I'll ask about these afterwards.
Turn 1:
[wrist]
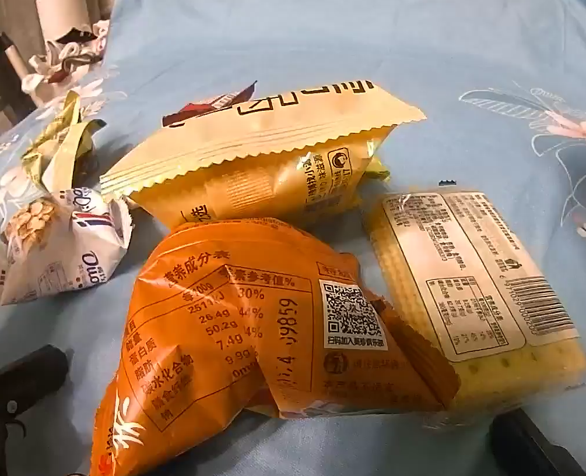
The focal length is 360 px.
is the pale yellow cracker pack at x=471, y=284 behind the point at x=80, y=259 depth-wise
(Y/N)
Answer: N
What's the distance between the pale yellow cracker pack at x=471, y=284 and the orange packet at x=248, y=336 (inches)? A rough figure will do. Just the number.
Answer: 3
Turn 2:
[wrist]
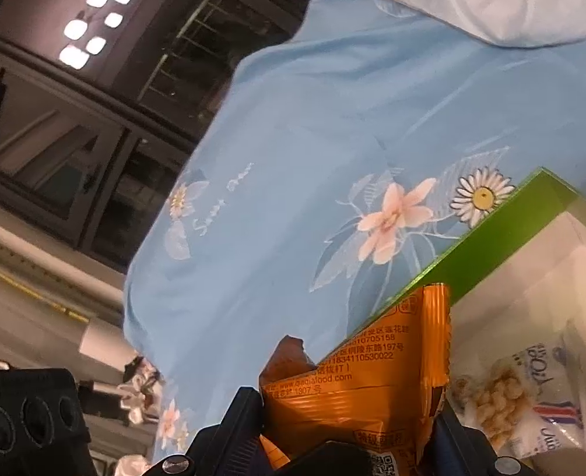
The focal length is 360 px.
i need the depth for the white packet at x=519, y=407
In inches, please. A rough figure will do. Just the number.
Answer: 5
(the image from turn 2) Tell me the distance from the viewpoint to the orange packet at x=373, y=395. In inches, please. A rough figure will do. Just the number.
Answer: 4
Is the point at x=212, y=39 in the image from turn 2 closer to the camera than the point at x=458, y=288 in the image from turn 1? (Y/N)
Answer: N
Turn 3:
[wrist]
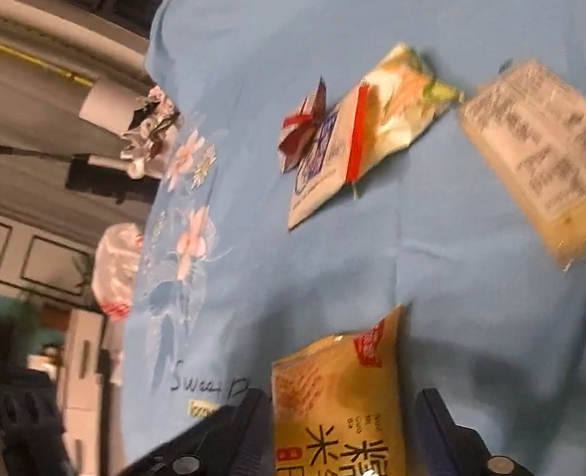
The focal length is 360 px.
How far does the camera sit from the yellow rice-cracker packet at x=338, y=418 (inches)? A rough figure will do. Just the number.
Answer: 5
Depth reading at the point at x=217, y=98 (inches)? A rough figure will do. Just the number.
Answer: 22
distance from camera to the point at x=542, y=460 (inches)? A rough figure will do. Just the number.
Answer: 3
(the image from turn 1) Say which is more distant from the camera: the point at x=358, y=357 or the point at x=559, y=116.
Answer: point at x=559, y=116
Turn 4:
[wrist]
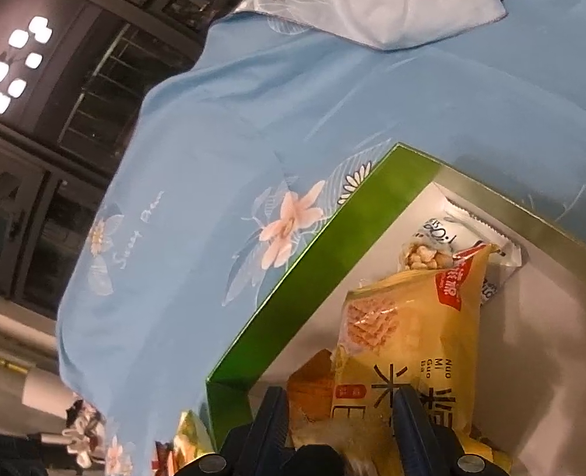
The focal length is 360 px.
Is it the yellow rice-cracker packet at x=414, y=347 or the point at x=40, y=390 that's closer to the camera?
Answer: yellow rice-cracker packet at x=414, y=347
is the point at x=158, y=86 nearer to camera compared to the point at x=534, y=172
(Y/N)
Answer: N
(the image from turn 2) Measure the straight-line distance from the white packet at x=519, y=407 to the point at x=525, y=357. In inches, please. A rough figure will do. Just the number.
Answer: 1
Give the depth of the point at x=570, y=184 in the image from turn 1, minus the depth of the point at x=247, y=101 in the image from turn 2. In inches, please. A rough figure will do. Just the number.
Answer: -16
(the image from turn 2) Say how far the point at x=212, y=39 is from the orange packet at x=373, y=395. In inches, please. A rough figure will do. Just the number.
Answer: 54
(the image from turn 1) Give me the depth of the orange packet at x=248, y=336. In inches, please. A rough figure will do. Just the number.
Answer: 3
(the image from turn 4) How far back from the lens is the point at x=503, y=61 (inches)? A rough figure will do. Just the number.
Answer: 10
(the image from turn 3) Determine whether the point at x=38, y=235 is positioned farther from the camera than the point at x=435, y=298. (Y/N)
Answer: Y
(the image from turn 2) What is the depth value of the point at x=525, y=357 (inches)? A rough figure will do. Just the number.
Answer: 5
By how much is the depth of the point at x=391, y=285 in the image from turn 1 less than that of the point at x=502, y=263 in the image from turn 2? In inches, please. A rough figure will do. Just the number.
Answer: 2
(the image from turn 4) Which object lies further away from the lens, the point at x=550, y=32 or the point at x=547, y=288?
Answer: point at x=550, y=32
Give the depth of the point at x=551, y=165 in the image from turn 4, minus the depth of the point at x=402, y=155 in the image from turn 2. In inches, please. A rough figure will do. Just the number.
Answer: -9
